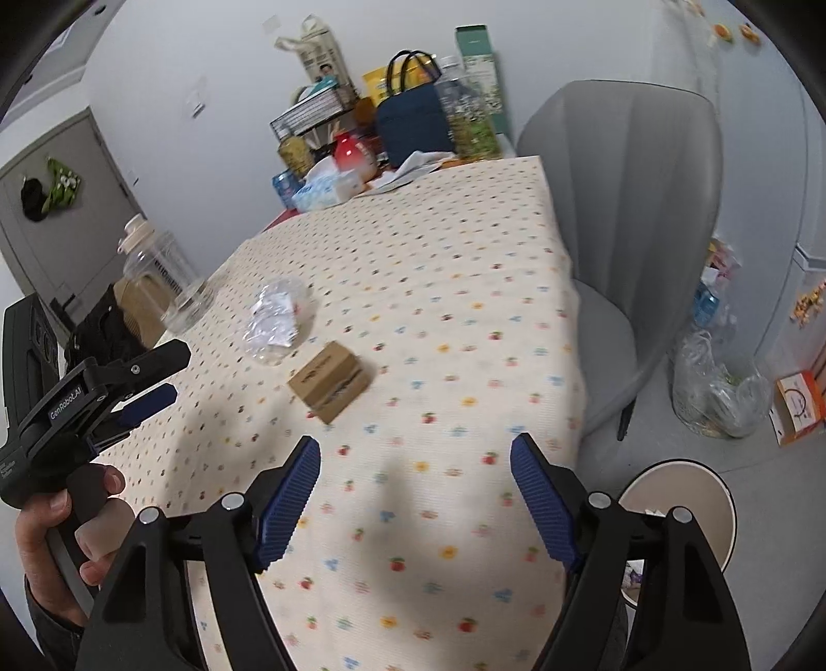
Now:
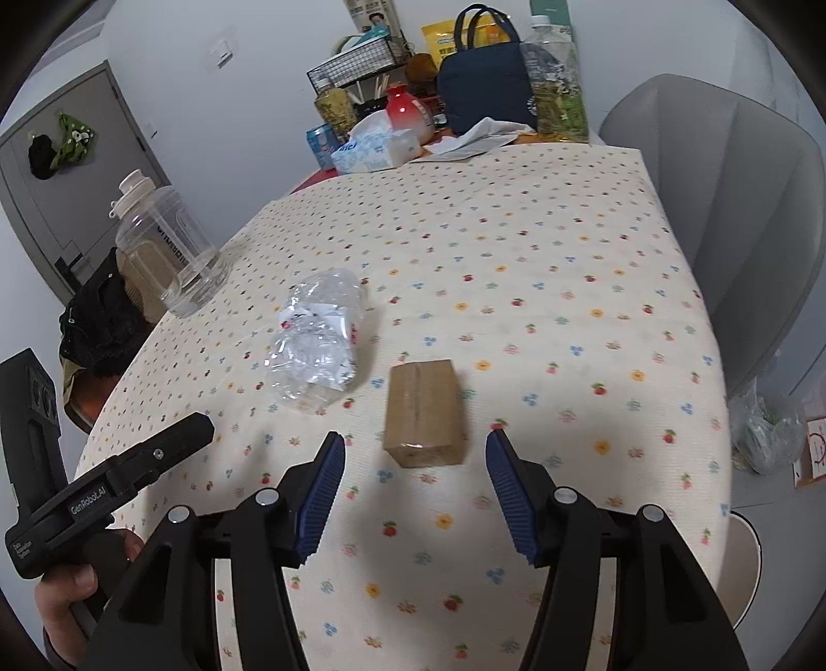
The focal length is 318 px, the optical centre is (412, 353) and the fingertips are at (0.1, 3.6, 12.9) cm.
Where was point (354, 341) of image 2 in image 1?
[297, 313]
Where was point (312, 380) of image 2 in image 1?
[272, 342]
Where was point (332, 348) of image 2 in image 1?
[284, 321]
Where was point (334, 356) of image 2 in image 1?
[285, 326]
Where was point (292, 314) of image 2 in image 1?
[260, 306]
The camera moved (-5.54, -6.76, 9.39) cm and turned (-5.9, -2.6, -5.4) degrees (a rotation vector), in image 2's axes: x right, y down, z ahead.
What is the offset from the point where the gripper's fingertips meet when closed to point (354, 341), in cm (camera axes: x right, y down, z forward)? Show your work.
In image 1: (297, 313)
Lens distortion: small
Corrected for the turn = (297, 313) rotated by (5.9, 2.6, 5.4) degrees = (317, 270)
Disparity in y = 270 − 341 = -71 px
Pixels from centre = 270 − 353 = -83 px
Depth = (focal length × move down − pixels from centre × move ahead) / disparity = (318 × (-6.76) − (-83) × 9.39) / (-71) = (-2149.68 − (-779.37)) / (-71) = -1370.31 / (-71) = 19.3 cm
Right of the camera = (x − centre x) × depth / focal length = (354 − 412) × 19.3 / 318 = -3.5 cm
Down from the camera = (y − centre y) × depth / focal length = (341 − 353) × 19.3 / 318 = -0.7 cm
Offset = (right, down, depth) − fingertips = (-3.5, -0.7, 19.3) − (0.1, 3.6, 12.9) = (-3.6, -4.3, 6.4) cm
Between the fingers? no
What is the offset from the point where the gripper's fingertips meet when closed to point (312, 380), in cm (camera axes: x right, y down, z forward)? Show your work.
In image 1: (272, 342)
Lens distortion: small
Corrected for the turn = (272, 342) rotated by (5.9, 2.6, 5.4) degrees = (291, 297)
Disparity in y = 297 − 380 = -83 px
Pixels from centre = 297 − 353 = -56 px
Depth = (focal length × move down − pixels from centre × move ahead) / disparity = (318 × (-6.76) − (-56) × 9.39) / (-83) = (-2149.68 − (-525.84)) / (-83) = -1623.84 / (-83) = 19.6 cm
Right of the camera ≈ -6.4 cm
Down from the camera ≈ 1.7 cm
Offset = (right, down, depth) − fingertips = (-6.4, 1.7, 19.6) − (0.1, 3.6, 12.9) = (-6.5, -1.9, 6.7) cm
Between the fingers? no
